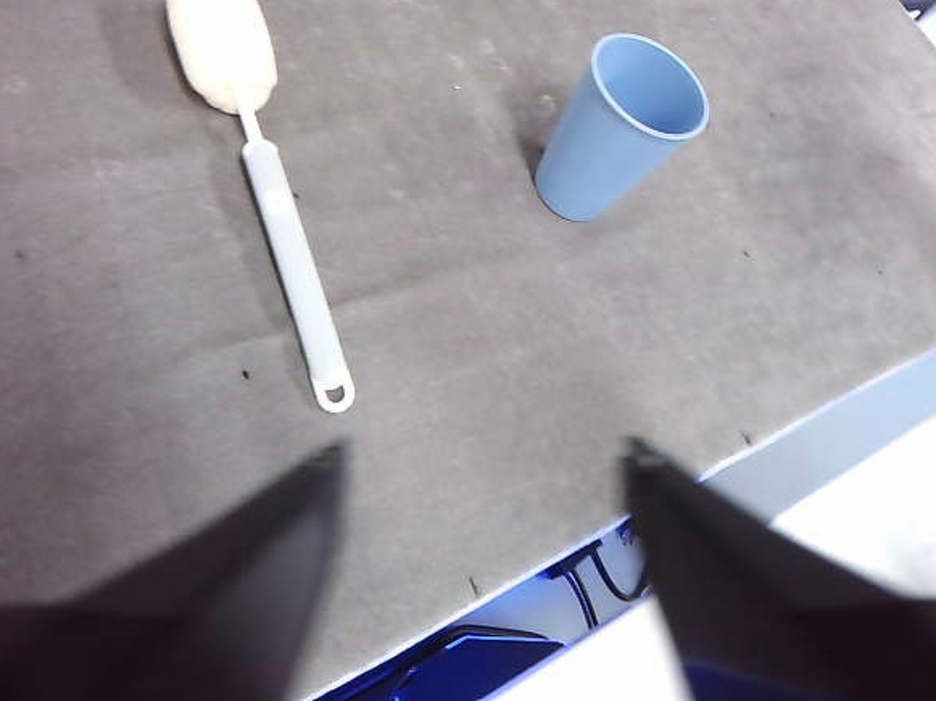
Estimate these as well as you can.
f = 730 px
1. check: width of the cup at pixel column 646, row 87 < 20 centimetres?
yes
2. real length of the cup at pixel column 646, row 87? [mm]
122
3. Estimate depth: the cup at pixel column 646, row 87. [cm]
48.5
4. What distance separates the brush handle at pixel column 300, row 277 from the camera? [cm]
39.9
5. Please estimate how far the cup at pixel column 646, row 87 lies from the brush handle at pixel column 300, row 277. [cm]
26.0
